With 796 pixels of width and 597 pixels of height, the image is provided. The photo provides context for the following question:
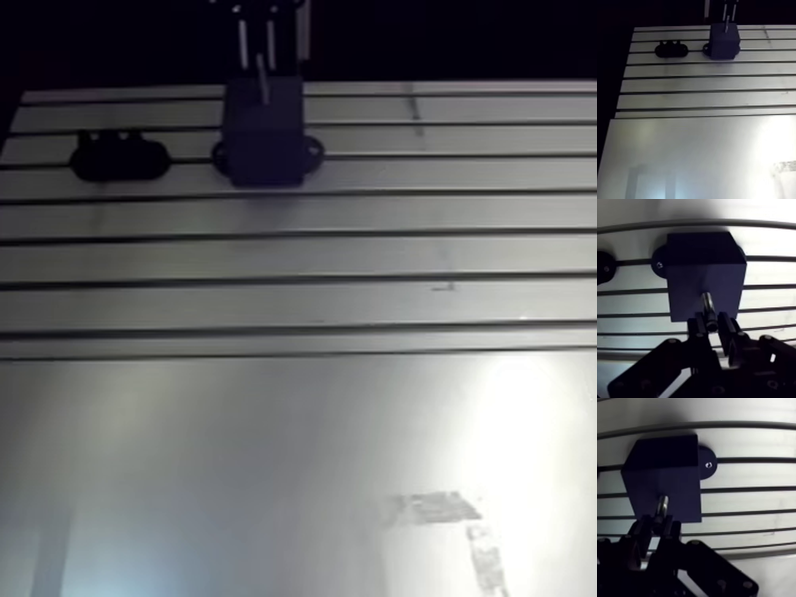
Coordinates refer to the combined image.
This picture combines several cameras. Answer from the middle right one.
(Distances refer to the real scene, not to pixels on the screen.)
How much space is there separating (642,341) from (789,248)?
29.4 centimetres

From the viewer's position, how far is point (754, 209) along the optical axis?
0.708ft

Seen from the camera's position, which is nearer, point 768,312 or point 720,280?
point 720,280

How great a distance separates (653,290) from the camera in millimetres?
294

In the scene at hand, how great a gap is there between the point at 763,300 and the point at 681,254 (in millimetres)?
179

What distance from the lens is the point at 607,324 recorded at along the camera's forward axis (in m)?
0.332

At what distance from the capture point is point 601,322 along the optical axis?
327mm

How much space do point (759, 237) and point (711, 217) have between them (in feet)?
0.218

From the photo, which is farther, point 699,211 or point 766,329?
point 766,329

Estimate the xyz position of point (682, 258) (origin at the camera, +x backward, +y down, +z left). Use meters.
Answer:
(-0.193, -0.038, 0.013)

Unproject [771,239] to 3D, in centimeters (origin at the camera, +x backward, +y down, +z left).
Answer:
(-24.4, -7.4, -9.6)

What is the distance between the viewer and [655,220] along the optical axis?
0.736 ft

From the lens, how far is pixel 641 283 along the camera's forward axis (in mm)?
279

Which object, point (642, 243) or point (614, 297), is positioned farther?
point (614, 297)

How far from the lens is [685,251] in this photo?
7.95 inches

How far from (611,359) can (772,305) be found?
33.4 cm

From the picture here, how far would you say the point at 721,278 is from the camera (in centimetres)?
19.4

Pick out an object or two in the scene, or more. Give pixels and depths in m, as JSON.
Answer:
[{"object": "dark block", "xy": [703, 269], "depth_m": 0.187}, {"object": "bolt", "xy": [708, 306], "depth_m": 0.185}]
